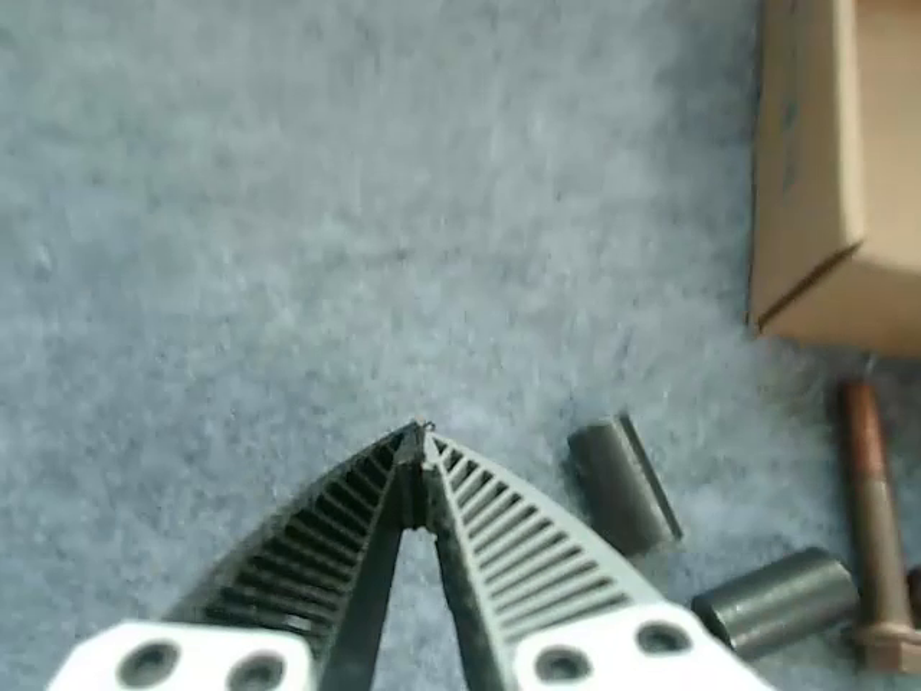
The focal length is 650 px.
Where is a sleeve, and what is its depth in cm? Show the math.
Pixel: (623, 484)
Edge pixels: (589, 423), (648, 552)
Size in pixels = √((648 - 589)² + (552 - 423)²) = 142 px
Physical size ≈ 3.3 cm
Depth = focal length · physical size / size in pixels = 650 · 3.3 / 142 = 15.1 cm
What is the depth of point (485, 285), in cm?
19.9
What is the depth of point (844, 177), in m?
0.149
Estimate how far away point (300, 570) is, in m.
0.090
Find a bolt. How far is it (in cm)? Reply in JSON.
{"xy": [869, 518], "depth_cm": 16.3}
